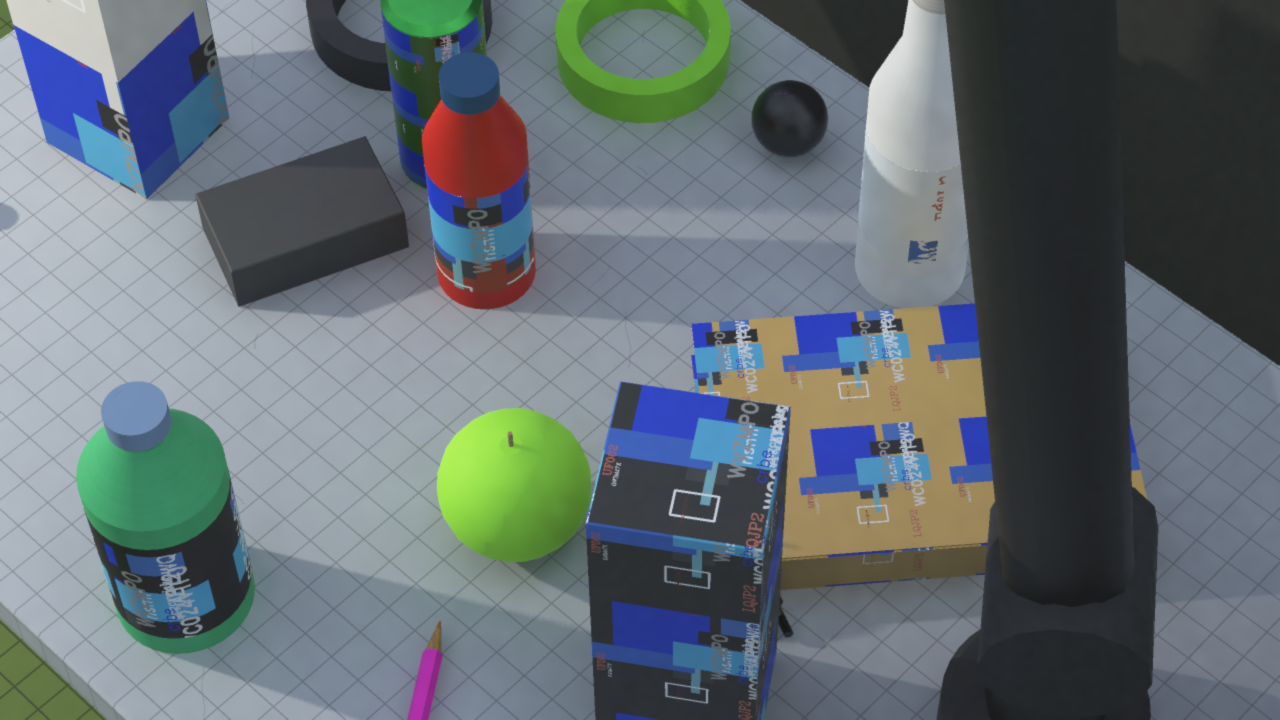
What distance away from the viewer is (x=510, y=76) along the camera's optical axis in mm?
1592

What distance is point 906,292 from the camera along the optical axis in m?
1.480

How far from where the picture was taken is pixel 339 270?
1508mm

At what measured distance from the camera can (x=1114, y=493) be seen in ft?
3.724

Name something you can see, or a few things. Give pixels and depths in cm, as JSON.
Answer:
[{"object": "ball", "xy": [789, 118], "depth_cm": 152.1}, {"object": "bottle", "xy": [165, 522], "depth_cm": 128.0}]

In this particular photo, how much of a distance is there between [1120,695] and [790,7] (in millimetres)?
865

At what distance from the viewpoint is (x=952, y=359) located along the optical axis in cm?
143.5

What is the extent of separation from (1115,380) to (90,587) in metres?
0.569

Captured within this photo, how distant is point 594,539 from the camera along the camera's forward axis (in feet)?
3.847

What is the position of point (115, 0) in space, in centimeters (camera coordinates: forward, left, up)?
(142.4, 26.9, 18.4)

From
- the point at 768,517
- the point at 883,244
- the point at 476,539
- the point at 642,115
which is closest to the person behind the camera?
the point at 768,517

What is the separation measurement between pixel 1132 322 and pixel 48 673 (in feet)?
3.647

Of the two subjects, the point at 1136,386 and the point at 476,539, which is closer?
the point at 476,539

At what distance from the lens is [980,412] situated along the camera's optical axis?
141.6cm

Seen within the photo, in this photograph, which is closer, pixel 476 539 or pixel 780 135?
pixel 476 539

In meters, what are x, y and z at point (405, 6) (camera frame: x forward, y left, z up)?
(1.442, 0.122, 0.183)

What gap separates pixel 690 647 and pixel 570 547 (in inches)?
7.34

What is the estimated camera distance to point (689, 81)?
1.556m
